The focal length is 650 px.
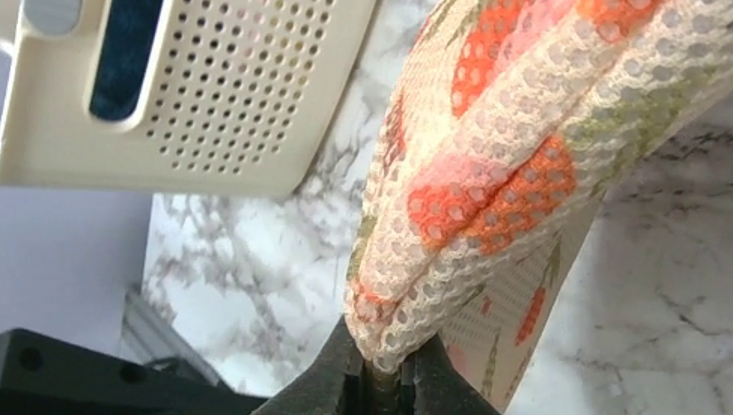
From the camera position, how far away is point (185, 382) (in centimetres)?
23.8

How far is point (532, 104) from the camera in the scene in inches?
3.16

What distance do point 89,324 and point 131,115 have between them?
505 millimetres

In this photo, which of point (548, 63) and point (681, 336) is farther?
point (681, 336)

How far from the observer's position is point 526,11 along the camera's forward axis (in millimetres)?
81

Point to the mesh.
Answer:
(559, 77)

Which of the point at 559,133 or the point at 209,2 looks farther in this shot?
the point at 209,2

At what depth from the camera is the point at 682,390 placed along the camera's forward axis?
0.783 feet

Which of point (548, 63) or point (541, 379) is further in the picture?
point (541, 379)

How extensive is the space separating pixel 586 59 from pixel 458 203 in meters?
0.027

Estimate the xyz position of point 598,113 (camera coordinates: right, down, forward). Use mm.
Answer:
(28, -11, 77)

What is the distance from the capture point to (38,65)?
333 millimetres

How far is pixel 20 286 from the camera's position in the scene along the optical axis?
747mm

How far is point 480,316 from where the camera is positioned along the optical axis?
15.3 cm

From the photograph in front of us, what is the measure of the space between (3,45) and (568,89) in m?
0.624

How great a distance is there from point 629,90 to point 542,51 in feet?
0.037

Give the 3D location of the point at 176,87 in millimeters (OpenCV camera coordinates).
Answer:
(-105, -66, 378)

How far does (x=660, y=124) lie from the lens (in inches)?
2.96
